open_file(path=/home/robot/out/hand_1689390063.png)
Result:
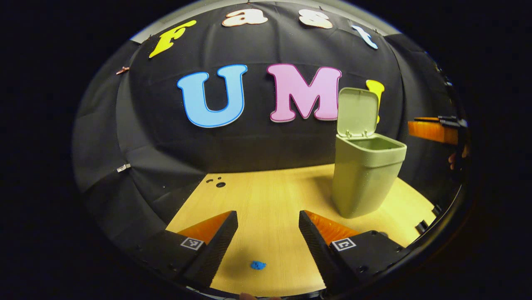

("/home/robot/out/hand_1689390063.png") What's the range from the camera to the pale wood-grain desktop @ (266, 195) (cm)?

55 cm

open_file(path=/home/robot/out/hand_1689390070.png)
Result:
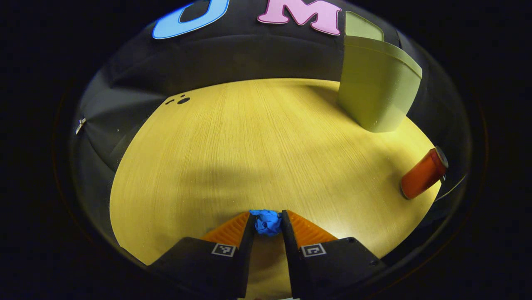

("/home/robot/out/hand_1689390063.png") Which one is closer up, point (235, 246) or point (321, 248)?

point (321, 248)

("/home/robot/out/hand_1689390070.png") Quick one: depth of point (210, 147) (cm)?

23 cm

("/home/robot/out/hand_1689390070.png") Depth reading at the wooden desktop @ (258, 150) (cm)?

23 cm

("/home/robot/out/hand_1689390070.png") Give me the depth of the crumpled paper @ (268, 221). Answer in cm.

11 cm

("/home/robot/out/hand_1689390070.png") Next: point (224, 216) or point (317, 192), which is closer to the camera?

point (224, 216)

